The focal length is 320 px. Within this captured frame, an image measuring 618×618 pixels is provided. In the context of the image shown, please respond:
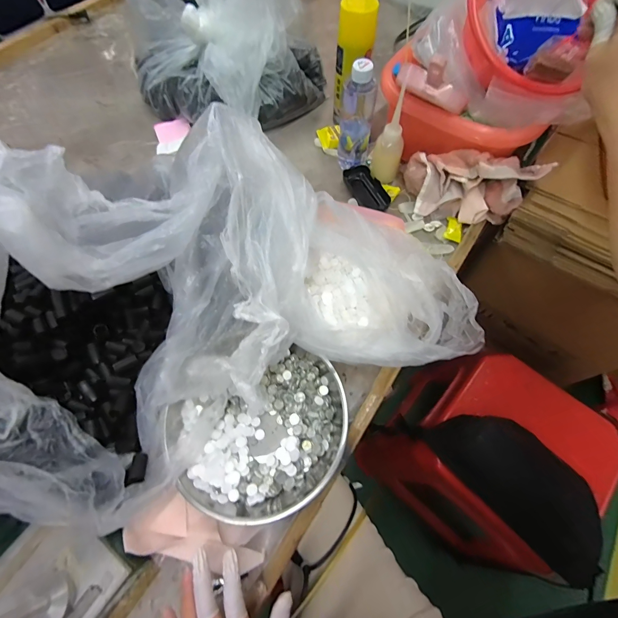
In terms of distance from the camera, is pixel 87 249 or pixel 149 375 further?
pixel 149 375

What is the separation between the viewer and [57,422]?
364 mm

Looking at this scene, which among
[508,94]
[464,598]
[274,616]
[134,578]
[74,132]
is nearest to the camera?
[274,616]

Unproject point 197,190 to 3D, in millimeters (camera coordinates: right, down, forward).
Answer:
(-115, -123, 331)

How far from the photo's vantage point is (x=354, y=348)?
40.1 cm

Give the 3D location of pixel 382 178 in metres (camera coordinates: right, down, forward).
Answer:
(0.139, -0.247, 0.603)

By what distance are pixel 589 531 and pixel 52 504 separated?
71.5 centimetres

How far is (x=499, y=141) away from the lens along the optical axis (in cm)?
49.7

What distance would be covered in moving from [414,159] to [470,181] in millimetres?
108

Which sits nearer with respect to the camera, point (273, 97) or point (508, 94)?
point (508, 94)

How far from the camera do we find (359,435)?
0.40m

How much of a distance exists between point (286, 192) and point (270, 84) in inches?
16.48

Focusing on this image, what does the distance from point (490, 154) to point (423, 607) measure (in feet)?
2.21

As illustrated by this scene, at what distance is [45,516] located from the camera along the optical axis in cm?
33.0

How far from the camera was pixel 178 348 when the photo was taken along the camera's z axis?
388mm

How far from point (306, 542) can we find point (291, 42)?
89.9 centimetres

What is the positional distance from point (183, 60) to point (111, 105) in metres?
0.22

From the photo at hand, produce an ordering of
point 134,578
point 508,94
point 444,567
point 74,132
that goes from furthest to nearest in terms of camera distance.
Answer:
point 444,567
point 74,132
point 508,94
point 134,578

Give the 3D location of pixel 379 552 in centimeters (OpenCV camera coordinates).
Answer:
(10.1, 34.9, 45.7)

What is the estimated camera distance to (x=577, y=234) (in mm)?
480

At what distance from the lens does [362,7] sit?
51.1 centimetres

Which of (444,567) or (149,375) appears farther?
(444,567)

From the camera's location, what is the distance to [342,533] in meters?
0.46
